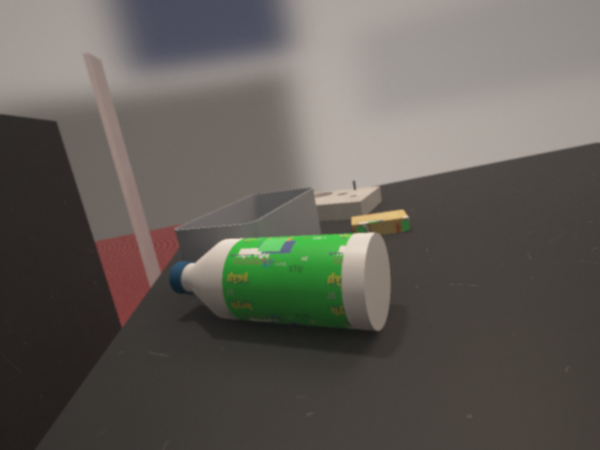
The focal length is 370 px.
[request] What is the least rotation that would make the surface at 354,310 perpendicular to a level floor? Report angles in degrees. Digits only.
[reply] 11
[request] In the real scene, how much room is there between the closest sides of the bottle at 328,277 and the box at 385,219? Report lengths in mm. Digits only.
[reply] 173
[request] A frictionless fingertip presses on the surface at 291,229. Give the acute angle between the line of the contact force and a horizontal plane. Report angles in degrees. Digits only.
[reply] 0
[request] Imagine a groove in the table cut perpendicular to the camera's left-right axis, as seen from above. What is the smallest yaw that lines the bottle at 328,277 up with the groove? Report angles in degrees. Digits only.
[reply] 62
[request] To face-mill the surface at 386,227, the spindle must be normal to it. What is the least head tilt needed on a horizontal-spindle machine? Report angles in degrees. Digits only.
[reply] 0
